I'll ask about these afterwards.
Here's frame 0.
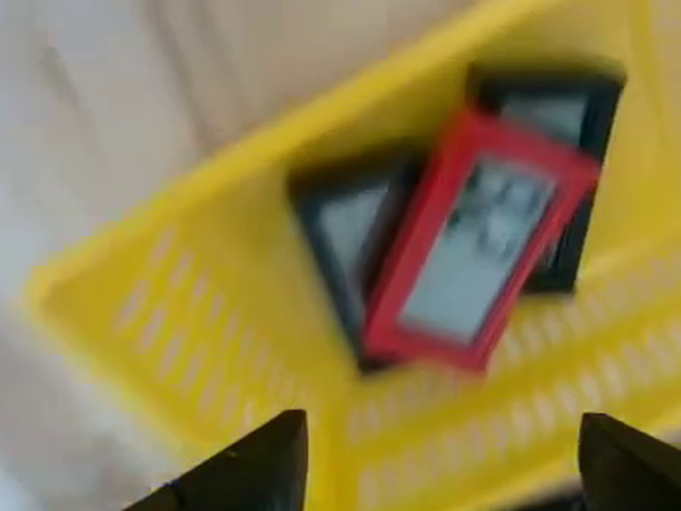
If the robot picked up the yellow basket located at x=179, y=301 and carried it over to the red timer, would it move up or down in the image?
up
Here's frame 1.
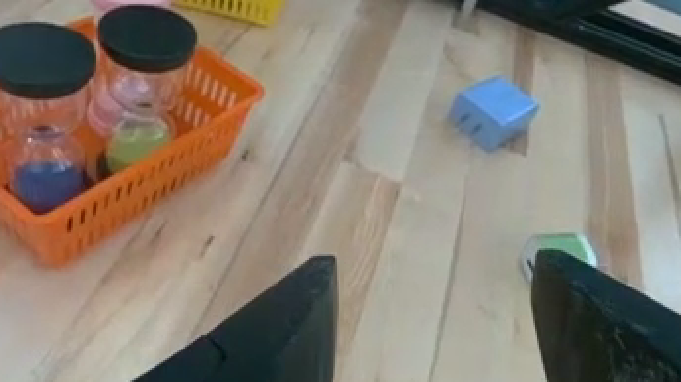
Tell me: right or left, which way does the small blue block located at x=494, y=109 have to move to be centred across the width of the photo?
left
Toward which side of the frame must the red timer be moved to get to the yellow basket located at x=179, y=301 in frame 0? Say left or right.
left
